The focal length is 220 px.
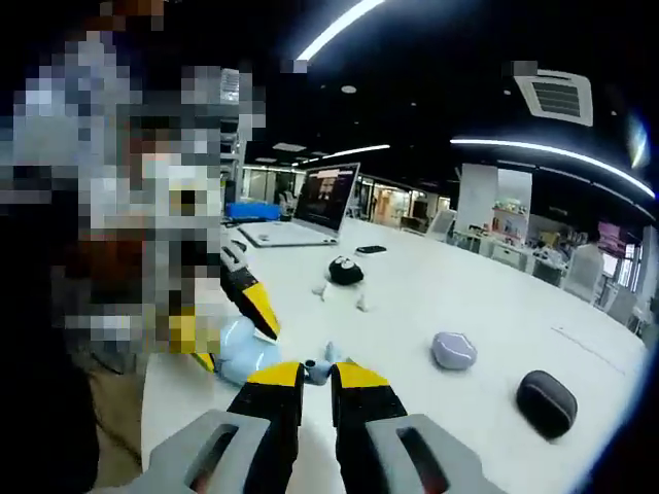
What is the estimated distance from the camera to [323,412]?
13.0 cm

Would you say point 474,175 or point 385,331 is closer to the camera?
point 385,331

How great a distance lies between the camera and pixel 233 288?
175mm

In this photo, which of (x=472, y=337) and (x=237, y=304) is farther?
(x=472, y=337)

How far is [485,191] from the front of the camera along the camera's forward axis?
383.1 cm

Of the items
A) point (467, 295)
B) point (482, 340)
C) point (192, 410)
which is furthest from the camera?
point (467, 295)

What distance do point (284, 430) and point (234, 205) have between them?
1098 millimetres

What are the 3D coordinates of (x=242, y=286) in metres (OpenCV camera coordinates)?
(-0.067, 0.022, 0.175)

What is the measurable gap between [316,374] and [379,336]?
0.141m

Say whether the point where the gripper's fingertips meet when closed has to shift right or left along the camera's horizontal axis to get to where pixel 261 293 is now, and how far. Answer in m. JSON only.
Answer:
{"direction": "left", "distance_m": 0.063}

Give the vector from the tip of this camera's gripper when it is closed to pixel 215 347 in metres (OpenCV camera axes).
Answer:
(-0.085, 0.005, 0.003)

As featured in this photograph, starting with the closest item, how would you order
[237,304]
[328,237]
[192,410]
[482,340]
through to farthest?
[192,410] < [237,304] < [482,340] < [328,237]

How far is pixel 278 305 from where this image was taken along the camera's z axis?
0.910 feet

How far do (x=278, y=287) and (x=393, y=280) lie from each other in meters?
0.225

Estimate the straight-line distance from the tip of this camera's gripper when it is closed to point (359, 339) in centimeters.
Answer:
10.6

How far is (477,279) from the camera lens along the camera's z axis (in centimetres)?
48.1

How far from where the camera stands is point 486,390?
0.136 metres

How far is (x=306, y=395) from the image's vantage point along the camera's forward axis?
0.471 feet

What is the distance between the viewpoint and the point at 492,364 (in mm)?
169

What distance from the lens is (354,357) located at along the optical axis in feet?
0.637

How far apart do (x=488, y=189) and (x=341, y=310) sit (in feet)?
17.962

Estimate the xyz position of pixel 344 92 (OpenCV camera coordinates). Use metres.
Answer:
(0.352, -2.580, 2.566)

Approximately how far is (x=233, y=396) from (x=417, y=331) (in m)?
0.217

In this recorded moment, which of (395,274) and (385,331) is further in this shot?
(395,274)

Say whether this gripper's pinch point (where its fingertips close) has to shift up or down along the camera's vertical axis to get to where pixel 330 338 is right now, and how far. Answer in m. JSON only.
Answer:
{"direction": "down", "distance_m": 0.027}

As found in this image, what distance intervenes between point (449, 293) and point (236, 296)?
377 mm

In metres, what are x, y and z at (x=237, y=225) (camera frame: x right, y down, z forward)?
(-0.340, -0.141, 0.824)
